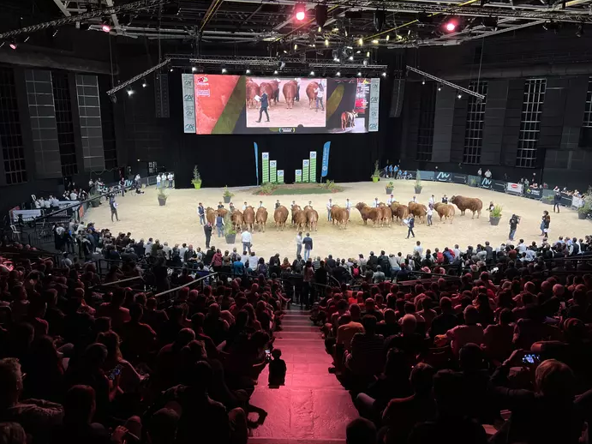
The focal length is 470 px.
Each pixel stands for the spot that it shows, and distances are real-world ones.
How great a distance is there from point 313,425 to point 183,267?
9.51 metres

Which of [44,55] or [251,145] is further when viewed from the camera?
[251,145]

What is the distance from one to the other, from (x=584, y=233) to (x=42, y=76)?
99.3 ft

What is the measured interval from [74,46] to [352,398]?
31.1 m

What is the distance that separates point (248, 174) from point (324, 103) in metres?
8.12

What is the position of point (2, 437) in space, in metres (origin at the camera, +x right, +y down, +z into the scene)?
(-1.48, 1.09, 2.37)

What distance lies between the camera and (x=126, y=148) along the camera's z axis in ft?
119

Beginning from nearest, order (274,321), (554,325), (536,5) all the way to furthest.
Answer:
(554,325), (274,321), (536,5)

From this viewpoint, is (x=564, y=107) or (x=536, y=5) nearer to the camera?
(x=536, y=5)

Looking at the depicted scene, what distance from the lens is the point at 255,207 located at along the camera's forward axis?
28.8 m

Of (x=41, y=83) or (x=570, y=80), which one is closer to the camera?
(x=41, y=83)

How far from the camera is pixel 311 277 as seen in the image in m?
13.4

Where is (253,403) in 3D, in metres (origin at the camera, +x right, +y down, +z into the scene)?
(-0.46, 1.95, 5.09)

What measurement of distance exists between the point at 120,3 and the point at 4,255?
627 inches

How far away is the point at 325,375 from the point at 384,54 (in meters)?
39.1

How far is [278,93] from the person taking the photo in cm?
3489

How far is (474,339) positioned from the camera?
5.28 metres

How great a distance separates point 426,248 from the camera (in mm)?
20685

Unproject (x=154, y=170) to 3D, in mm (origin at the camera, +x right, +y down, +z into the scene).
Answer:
(-11374, -4166, 37991)

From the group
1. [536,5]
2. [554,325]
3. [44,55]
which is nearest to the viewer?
[554,325]

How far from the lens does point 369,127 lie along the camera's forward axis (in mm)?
38004

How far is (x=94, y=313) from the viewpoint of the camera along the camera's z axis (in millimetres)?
6273

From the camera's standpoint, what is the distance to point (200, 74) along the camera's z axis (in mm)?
33246
